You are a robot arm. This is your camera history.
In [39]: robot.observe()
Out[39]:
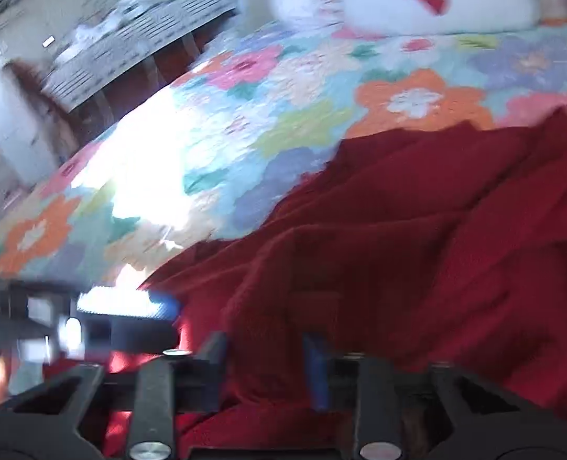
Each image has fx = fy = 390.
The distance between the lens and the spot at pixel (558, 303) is 17 cm.
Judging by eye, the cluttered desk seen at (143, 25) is 112 cm from the camera.
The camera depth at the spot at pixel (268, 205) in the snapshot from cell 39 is 37 cm.
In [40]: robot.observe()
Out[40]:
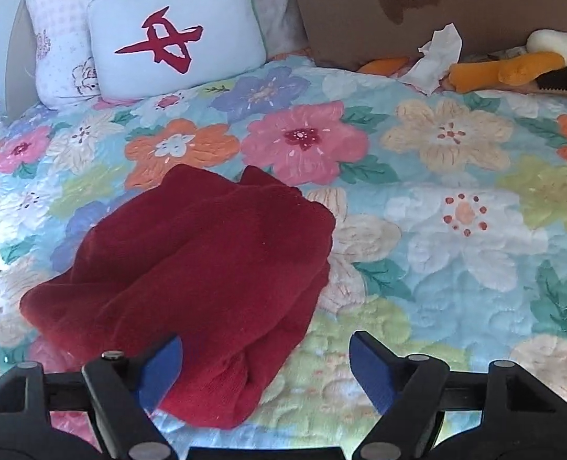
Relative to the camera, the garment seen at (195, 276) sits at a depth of 24 cm.
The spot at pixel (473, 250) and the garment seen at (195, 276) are 23 cm apart.
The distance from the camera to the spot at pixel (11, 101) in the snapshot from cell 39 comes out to 148 cm.
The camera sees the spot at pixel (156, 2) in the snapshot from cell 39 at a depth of 122 cm.
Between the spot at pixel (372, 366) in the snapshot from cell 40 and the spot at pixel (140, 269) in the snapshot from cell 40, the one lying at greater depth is the spot at pixel (140, 269) in the snapshot from cell 40.
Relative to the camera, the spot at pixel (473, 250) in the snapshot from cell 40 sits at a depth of 30 cm.
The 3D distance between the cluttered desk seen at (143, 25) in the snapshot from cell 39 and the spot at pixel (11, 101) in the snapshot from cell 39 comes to 92 cm.
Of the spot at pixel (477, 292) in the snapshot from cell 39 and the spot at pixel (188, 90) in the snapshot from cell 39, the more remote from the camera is the spot at pixel (188, 90) in the snapshot from cell 39.
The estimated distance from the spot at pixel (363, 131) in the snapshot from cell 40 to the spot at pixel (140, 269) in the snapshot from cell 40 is 32 cm.
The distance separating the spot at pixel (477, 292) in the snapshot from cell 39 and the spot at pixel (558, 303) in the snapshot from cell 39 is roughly 5 cm.
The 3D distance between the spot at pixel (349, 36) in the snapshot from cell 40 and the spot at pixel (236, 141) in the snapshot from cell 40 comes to 26 cm.
